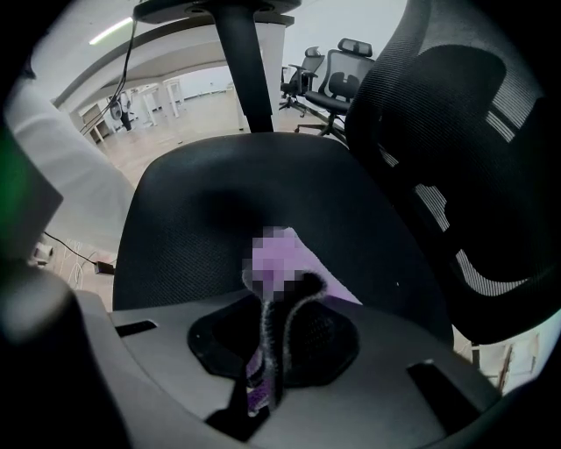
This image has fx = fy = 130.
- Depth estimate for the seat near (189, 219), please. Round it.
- Close to 13 centimeters.
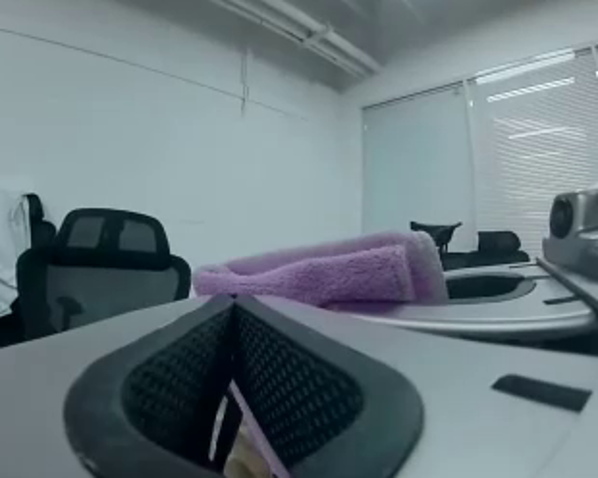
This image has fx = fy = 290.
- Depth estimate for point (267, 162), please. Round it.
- Close to 245 centimeters.
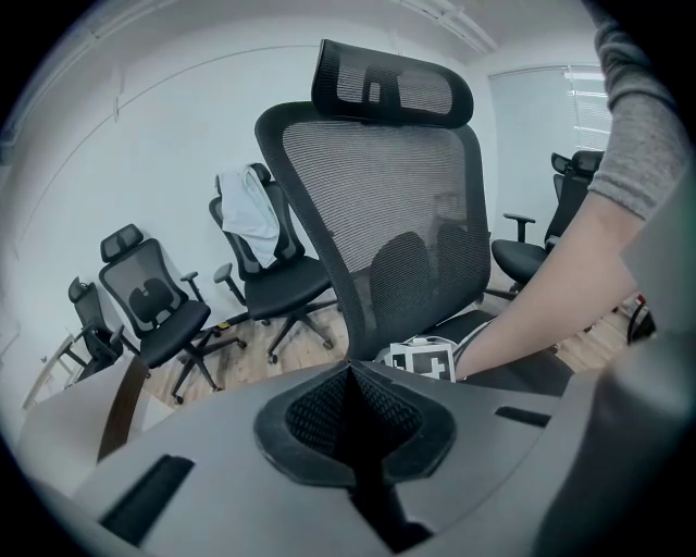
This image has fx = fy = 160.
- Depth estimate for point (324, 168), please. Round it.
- Close to 23 centimeters.
